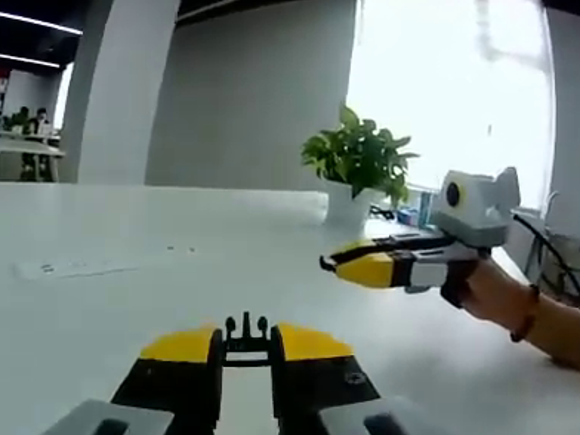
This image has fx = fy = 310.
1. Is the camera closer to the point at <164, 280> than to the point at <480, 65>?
yep
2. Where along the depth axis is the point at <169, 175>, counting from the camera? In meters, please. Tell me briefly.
Roughly 3.44m from the viewpoint.
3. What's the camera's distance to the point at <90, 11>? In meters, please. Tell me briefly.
Approximately 2.14m.
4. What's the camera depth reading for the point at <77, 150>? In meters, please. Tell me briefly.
About 2.15m.
